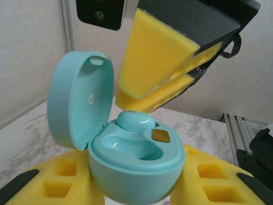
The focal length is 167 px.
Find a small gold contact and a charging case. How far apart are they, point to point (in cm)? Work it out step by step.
Small gold contact: pixel (160, 136), depth ≈ 7.9 cm
Charging case: pixel (136, 162), depth ≈ 5.3 cm
Gap across the image ≈ 1.2 cm
Depth gap = 7.9 − 5.3 = 2.6 cm
Distance = √(gap across the image² + depth gap²) = √(1.2² + 2.6²) = 2.9 cm
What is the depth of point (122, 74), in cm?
8.3
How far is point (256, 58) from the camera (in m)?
0.56
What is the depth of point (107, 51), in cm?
73.2
